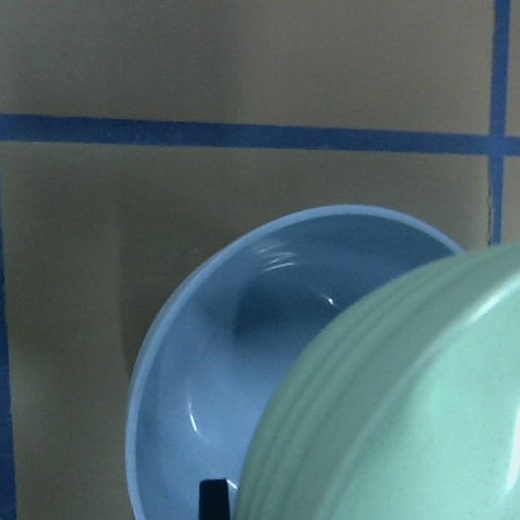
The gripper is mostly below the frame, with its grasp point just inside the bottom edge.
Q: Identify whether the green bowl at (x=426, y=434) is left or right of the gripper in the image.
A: right
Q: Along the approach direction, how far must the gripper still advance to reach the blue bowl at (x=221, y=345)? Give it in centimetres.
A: 9.0 cm
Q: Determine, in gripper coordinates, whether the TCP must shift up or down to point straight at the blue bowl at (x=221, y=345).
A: up
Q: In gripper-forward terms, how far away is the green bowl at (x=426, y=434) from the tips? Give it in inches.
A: 0.6 in
